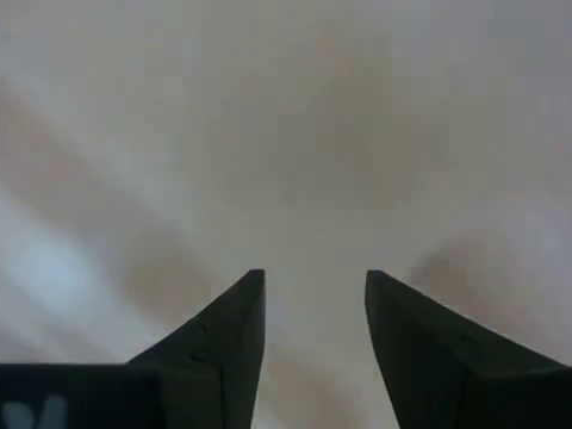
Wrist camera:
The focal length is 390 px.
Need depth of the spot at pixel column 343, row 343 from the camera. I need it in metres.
0.156 metres
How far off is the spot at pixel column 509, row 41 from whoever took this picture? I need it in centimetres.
10.7 centimetres
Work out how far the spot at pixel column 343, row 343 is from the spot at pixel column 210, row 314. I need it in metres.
0.094 metres
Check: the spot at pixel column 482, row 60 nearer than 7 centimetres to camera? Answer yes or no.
No
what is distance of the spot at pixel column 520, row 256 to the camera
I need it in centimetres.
13.2 centimetres
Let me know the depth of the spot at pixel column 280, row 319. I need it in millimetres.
155 millimetres
